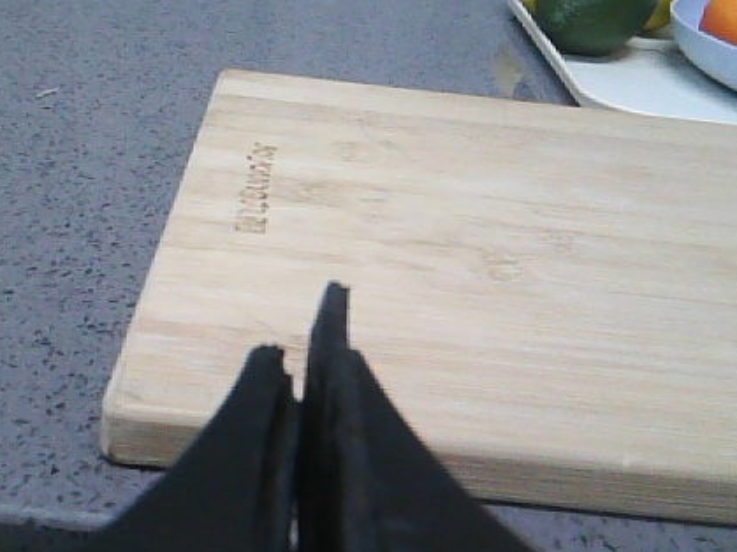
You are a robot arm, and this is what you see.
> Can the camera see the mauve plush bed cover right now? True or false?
false
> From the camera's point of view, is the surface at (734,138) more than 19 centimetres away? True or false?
true
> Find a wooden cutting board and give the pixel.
(542,273)
